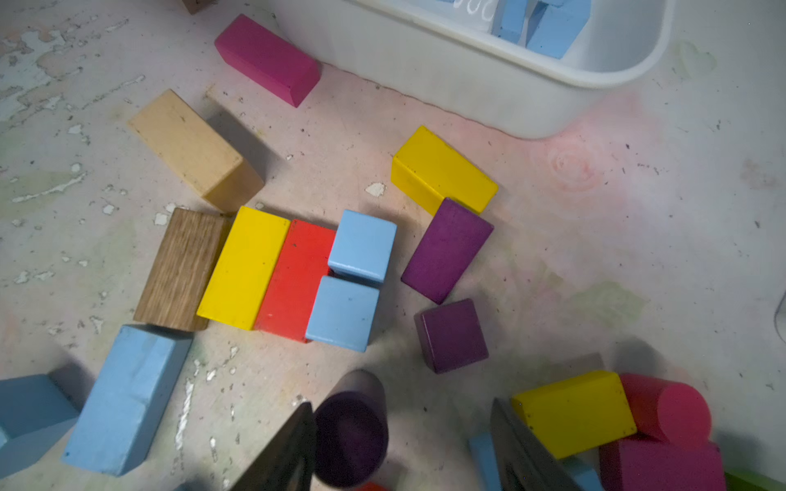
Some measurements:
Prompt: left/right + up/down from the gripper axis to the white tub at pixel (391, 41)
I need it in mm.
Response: 5 millimetres left and 118 millimetres up.

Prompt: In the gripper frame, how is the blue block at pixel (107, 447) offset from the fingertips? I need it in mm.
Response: 136 millimetres left, 44 millimetres down and 14 millimetres forward.

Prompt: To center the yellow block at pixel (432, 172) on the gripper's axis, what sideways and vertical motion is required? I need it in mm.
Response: 19 millimetres right and 56 millimetres up.

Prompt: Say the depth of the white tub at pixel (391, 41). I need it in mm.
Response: 154 millimetres.

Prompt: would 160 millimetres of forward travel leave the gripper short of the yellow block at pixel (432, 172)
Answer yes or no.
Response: No.

